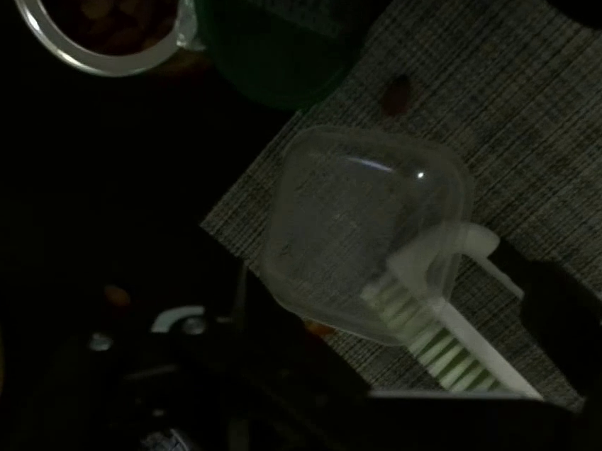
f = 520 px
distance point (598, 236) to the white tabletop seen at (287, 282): white tabletop not found
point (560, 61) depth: 22.4cm
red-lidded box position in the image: not in this picture
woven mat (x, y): (594, 149)
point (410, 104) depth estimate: 24.0cm
